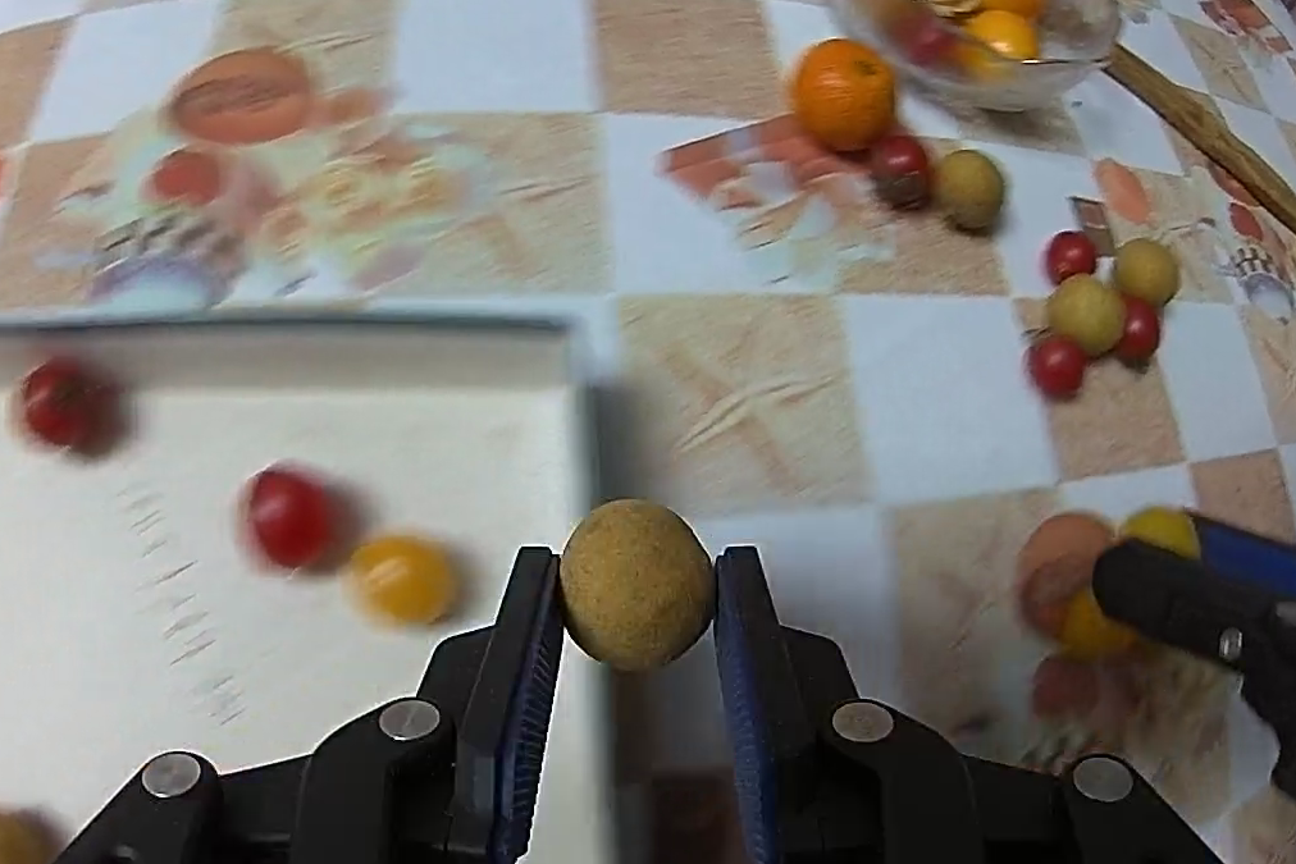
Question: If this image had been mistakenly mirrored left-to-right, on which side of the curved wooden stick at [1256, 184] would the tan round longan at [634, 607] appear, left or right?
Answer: right

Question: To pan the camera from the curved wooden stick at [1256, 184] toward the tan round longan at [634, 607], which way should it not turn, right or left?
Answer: right

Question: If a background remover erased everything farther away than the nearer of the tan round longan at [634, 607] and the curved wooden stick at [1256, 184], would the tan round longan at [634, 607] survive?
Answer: yes

